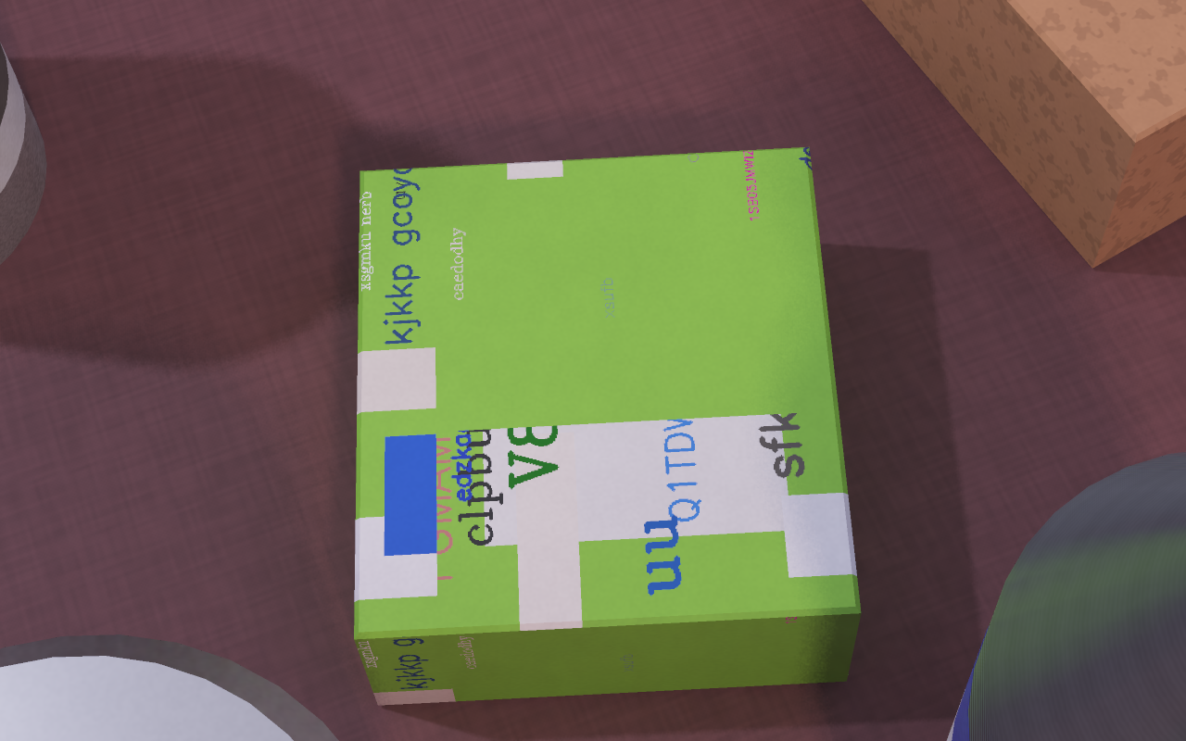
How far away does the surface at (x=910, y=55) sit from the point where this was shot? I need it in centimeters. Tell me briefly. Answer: Somewhere near 39.5 cm.
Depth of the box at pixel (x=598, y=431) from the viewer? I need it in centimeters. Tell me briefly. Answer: The depth is 32.6 cm.
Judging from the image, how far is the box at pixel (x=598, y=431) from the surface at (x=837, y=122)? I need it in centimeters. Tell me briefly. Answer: My estimate is 9.6 cm.
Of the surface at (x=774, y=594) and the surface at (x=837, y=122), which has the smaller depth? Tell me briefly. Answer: The nearer one is the surface at (x=774, y=594).
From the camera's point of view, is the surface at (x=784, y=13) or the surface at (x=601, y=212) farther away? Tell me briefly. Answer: That would be the surface at (x=784, y=13).
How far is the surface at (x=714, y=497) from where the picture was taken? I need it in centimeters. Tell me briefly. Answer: The surface at (x=714, y=497) sits about 32.0 cm away.
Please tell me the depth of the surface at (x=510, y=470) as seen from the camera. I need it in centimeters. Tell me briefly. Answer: About 32.4 cm.
